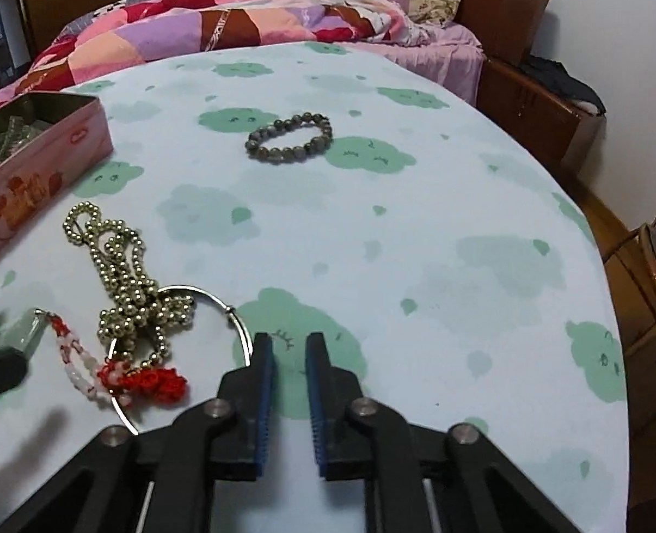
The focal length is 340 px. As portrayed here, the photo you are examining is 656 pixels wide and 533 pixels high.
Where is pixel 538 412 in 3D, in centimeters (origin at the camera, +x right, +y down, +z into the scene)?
(8.9, 5.9, 10.7)

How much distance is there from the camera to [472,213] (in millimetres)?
185

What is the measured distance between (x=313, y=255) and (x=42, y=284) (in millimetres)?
146

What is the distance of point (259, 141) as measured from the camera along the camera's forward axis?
222 millimetres

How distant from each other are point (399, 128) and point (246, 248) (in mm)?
164

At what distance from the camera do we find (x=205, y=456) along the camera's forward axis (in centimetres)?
6.0

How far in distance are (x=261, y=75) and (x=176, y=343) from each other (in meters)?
0.293

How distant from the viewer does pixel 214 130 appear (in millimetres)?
231

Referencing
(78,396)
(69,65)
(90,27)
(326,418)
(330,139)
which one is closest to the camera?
(326,418)

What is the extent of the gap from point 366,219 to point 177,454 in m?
0.146

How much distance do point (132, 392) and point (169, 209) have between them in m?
0.108

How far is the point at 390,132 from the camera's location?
24.0 cm

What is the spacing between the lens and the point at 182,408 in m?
0.105

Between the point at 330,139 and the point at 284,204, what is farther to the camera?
the point at 330,139

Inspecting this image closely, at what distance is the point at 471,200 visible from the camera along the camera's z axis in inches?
7.61

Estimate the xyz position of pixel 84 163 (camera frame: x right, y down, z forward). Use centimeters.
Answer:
(-17.7, -7.7, 18.9)

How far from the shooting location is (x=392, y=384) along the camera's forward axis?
0.119m

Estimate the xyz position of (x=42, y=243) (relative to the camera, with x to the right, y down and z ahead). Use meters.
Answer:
(-0.168, -0.013, 0.144)

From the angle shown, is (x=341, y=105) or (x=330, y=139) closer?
(x=330, y=139)

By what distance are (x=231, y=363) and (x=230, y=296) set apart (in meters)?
0.032

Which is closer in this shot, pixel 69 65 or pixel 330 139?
pixel 330 139

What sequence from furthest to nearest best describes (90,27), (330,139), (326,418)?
(90,27) > (330,139) > (326,418)

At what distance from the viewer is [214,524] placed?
0.078 meters
